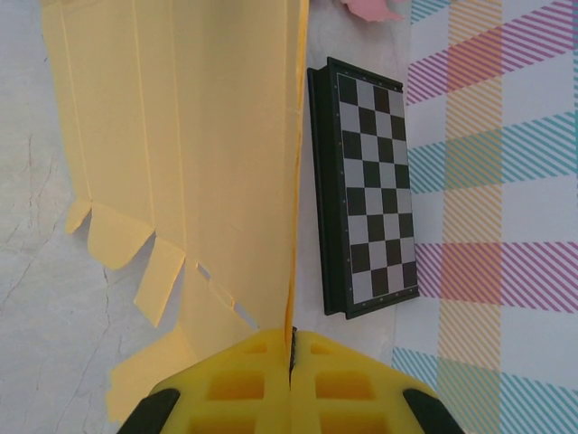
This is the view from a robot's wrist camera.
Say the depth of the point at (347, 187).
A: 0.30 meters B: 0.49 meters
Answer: B: 0.49 meters
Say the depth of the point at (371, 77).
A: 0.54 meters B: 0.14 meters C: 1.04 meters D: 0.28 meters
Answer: A: 0.54 meters
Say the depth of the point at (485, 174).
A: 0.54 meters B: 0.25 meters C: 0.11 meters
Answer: A: 0.54 meters
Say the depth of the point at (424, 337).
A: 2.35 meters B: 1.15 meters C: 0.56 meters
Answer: C: 0.56 meters
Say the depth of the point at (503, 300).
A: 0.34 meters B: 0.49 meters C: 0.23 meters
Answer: B: 0.49 meters
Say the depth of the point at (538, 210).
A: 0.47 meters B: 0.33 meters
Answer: A: 0.47 meters
